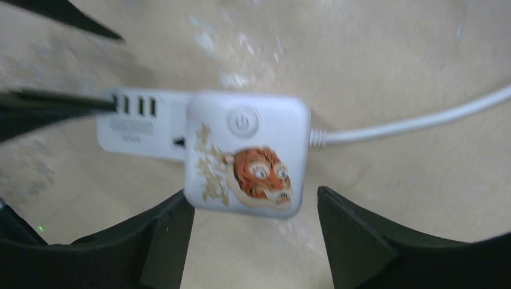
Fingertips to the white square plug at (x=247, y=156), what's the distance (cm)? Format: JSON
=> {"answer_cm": 3.9}
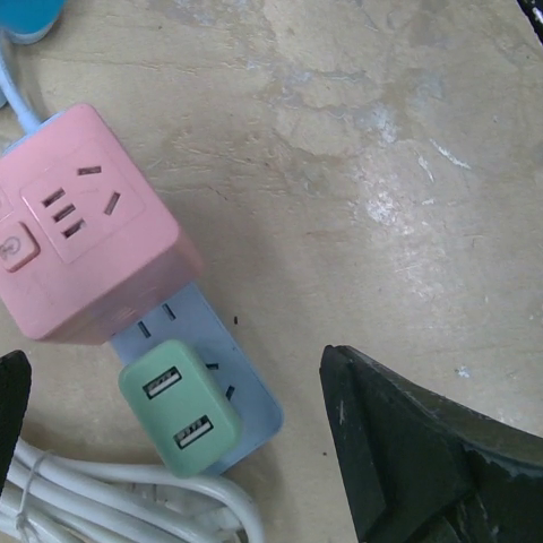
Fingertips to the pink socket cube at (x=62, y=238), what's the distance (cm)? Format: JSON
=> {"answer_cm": 5.2}
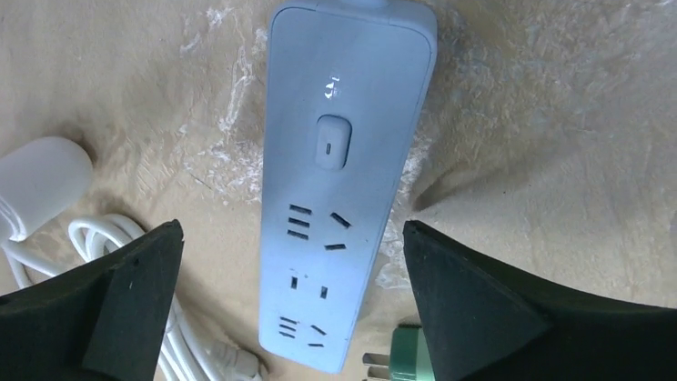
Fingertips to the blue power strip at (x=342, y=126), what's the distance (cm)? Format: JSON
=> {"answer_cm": 5.3}
